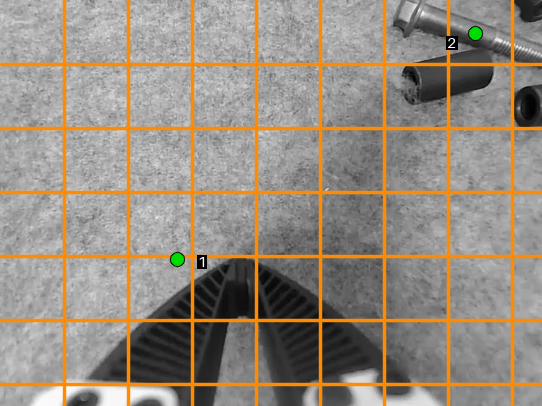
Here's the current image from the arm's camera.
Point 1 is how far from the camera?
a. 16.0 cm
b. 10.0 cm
a. 16.0 cm
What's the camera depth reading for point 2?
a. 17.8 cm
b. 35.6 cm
a. 17.8 cm
